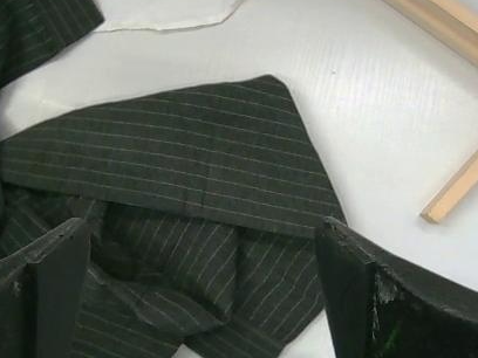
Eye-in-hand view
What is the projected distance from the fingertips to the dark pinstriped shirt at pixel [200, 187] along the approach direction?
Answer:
152 millimeters.
